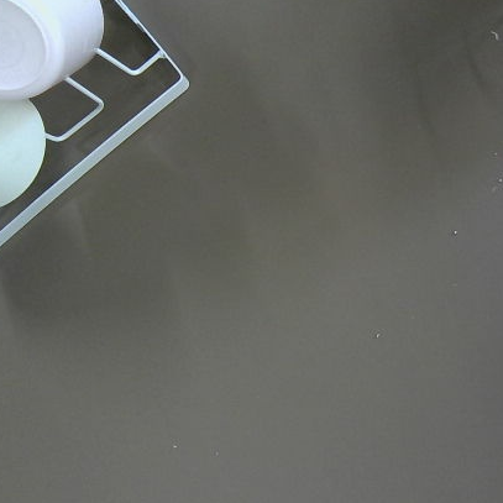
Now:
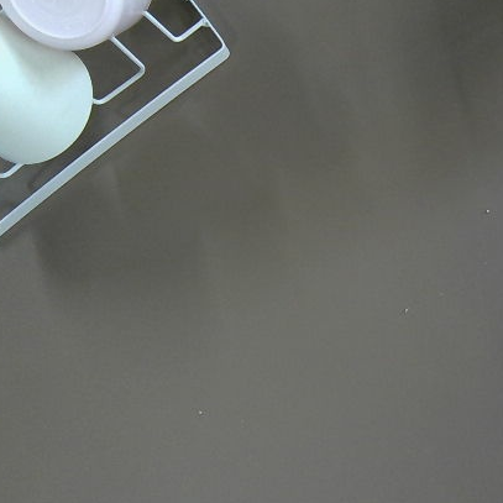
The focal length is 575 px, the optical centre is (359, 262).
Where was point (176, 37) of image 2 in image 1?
[133, 71]
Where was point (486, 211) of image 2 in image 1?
[453, 233]
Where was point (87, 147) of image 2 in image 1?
[46, 186]
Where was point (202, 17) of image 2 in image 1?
[158, 49]
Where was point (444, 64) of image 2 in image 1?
[405, 86]
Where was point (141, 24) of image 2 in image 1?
[95, 61]
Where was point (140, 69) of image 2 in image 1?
[98, 105]
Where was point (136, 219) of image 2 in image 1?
[102, 255]
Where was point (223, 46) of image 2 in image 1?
[181, 77]
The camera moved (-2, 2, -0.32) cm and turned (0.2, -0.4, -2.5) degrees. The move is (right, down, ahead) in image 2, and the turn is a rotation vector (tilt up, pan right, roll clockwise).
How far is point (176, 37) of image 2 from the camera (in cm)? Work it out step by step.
In image 1: (133, 71)
Lens distortion: small
With the camera's turn undone = (133, 71) rotated by (-0.2, 0.4, 2.5) degrees = (146, 64)
Parallax in x = 146 − 176 = -30 px
Pixels from centre = 146 − 359 = -213 px
Depth = (focal length × move right − pixels from centre × move ahead) ÷ parallax = (575 × (-2) − (-213) × (-0.32)) ÷ (-30) = (-1150 − 68.16) ÷ (-30) = -1218.16 ÷ (-30) = 40.6 cm
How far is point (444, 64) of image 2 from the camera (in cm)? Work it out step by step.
In image 1: (405, 86)
Lens distortion: small
With the camera's turn undone = (405, 86) rotated by (-0.2, 0.4, 2.5) degrees = (417, 90)
Parallax in x = 417 − 444 = -27 px
Pixels from centre = 417 − 359 = 58 px
Depth = (focal length × move right − pixels from centre × move ahead) ÷ parallax = (575 × (-2) − 58 × (-0.32)) ÷ (-27) = (-1150 − (-18.56)) ÷ (-27) = -1131.44 ÷ (-27) = 41.9 cm
